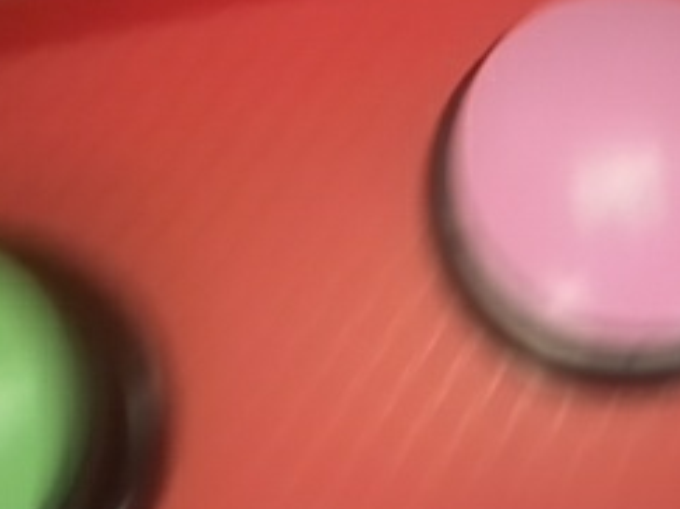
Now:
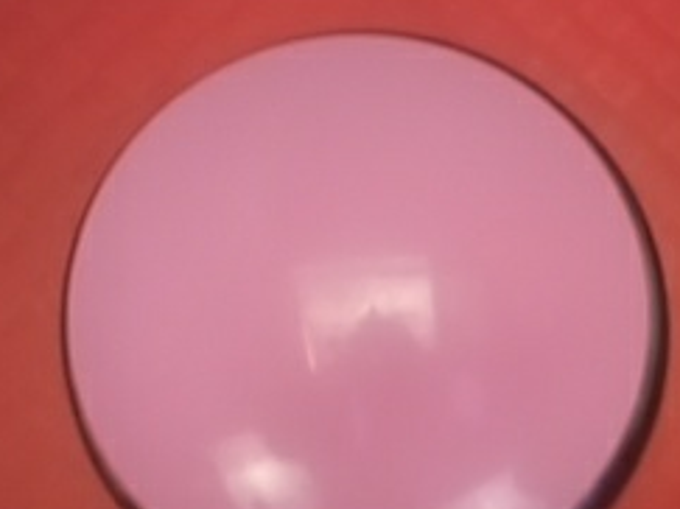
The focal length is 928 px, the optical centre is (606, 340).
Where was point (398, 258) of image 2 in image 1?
[647, 118]
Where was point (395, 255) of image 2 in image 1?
[645, 117]
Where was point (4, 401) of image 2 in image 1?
[379, 277]
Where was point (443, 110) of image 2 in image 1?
[660, 28]
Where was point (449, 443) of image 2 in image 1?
out of view
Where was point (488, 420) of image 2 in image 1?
out of view
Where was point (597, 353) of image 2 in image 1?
out of view
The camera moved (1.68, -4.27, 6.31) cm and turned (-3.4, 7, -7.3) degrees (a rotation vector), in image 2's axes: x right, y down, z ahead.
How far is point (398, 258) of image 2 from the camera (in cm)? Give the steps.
Match in image 1: (647, 118)
Lens distortion: small
With the camera's turn undone = (647, 118) rotated by (3.4, -7, 7.3) degrees = (565, 59)
Parallax in y = 59 - 258 = -199 px
Pixels from centre = 59 - 340 = -281 px
Depth = (focal length · move down - pixels from centre · move ahead) / parallax = (928 · (-4.27) - (-281) · 6.31) / (-199) = (-3962.56 - (-1773.11)) / (-199) = -2189.45 / (-199) = 11.0 cm
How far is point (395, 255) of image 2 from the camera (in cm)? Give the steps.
Match in image 1: (645, 117)
Lens distortion: small
With the camera's turn undone = (645, 117) rotated by (3.4, -7, 7.3) degrees = (564, 57)
Parallax in y = 57 - 255 = -198 px
Pixels from centre = 57 - 340 = -283 px
Depth = (focal length · move down - pixels from centre · move ahead) / parallax = (928 · (-4.27) - (-283) · 6.31) / (-198) = (-3962.56 - (-1785.73)) / (-198) = -2176.83 / (-198) = 11.0 cm
